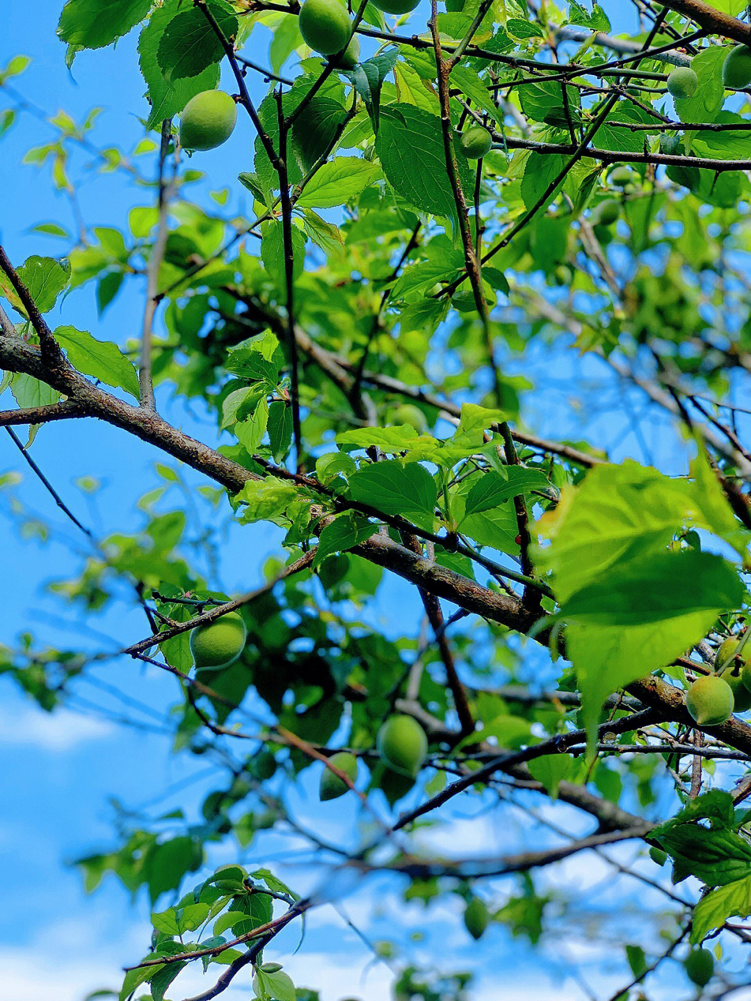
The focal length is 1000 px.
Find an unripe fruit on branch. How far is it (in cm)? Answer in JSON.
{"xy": [218, 642], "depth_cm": 49.2}
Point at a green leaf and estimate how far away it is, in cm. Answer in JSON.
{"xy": [421, 166], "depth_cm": 44.8}
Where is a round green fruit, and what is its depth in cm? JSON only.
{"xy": [207, 120], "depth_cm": 43.7}
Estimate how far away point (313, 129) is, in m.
0.427
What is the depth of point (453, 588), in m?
0.460
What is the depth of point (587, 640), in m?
0.304
